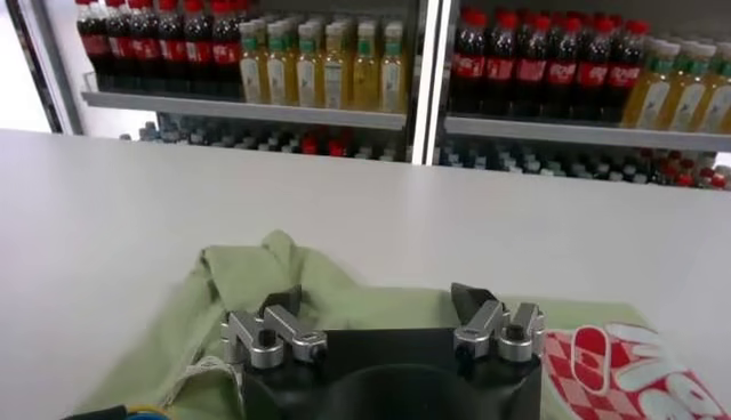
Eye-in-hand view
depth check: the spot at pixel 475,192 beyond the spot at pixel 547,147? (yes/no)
no
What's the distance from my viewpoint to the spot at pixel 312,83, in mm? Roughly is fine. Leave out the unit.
958
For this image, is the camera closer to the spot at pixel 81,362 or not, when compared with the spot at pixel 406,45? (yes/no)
yes
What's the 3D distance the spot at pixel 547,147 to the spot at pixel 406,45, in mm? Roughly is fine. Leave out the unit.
557
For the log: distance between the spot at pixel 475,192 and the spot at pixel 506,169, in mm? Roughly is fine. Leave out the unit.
685
